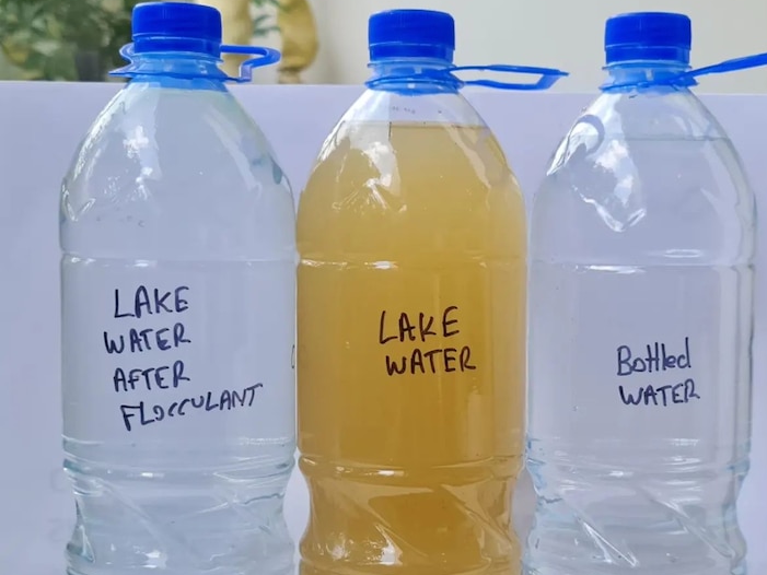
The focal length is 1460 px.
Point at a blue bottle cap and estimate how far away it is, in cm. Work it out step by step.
Location: (176, 27)
Endpoints: (131, 24), (222, 31)
Size in pixels = √((222 - 131)² + (31 - 24)²) = 91 px
Real size ≈ 3.1 cm
Distance = focal length × real size / size in pixels = 1460 × 3.1 / 91 = 49.7 cm
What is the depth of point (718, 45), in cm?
62.5
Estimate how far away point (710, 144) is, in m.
0.53
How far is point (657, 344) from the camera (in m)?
0.52
